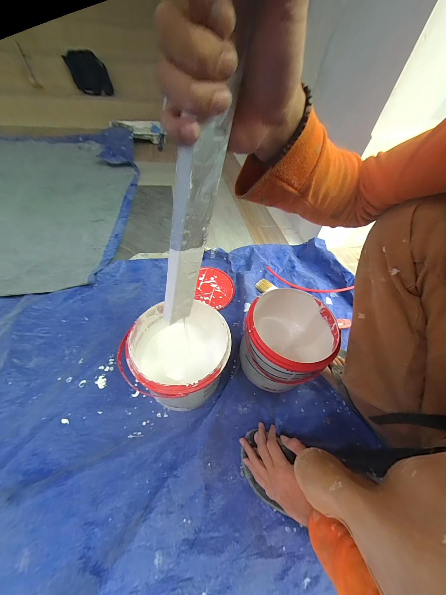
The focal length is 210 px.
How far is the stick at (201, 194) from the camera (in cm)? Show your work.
Endpoints: (238, 67), (184, 319)
Actual size ≈ 30.2 cm
Size in pixels = √((238 − 184)² + (319 − 67)²) = 258 px
Distance from the camera = focal length × actual size / size in pixels = 210 × 30.2 / 258 = 24.6 cm
